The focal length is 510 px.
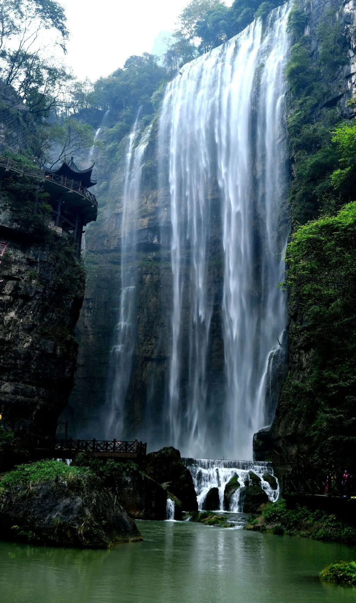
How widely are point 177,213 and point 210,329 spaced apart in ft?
37.3

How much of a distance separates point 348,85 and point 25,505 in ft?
102

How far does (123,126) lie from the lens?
181 ft

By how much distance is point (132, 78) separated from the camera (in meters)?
58.6

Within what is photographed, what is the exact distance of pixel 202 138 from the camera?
1774 inches

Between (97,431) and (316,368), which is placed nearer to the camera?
(316,368)

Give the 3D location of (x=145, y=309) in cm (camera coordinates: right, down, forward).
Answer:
(-278, 66, 4297)

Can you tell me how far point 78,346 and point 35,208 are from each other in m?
8.42

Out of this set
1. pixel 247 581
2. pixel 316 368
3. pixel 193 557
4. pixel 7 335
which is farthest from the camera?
pixel 7 335

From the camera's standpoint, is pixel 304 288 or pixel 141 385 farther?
pixel 141 385

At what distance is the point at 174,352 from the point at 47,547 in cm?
3106

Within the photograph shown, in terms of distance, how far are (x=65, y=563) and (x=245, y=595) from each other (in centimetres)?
316

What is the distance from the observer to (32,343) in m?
26.8

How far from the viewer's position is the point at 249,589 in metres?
7.23

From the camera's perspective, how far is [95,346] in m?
42.9

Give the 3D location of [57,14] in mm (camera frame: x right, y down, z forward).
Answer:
(-9052, -21452, 38031)

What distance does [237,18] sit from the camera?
171ft

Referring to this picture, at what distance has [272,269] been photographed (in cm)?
3691

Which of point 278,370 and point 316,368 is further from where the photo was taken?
point 278,370

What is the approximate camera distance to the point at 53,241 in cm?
3036

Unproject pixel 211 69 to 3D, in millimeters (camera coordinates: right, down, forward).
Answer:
(3131, -21660, 47375)

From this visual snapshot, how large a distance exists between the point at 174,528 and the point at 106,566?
24.7 ft

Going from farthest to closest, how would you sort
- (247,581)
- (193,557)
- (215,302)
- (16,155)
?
(215,302) → (16,155) → (193,557) → (247,581)
